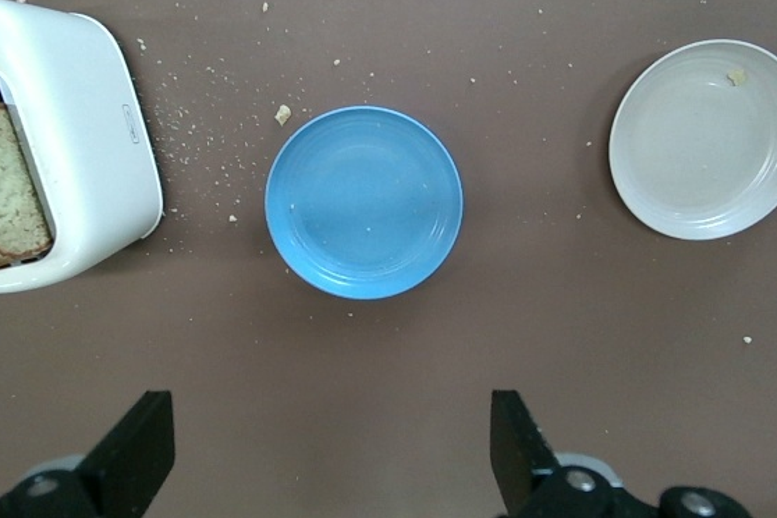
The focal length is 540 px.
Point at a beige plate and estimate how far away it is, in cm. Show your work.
Location: (709, 137)
Edge pixels: (708, 41), (708, 240)
Size in the image = 240 - 41 = 199 px
Physical size: about 19.8 cm
Depth = focal length * physical size / size in the image = 540 * 19.8 / 199 = 53.7 cm
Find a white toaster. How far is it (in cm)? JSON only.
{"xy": [73, 124], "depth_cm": 41.3}
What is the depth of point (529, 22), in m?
0.526
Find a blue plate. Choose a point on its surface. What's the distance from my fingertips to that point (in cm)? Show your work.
Where the fingertips would meet: pixel (334, 402), depth: about 16.4 cm
Blue plate: pixel (364, 201), depth: about 55.7 cm
Ahead = object depth - fingertip depth = 55.7 - 16.4 = 39.3 cm
Right of the fingertips: about 0.6 cm
Down from the fingertips: about -5.9 cm
Total distance = sqrt(ahead^2 + right^2 + down^2) = sqrt(39.3^2 + 0.6^2 + (-5.9)^2) = 39.7 cm
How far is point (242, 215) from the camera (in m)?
0.566
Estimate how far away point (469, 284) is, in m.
0.580
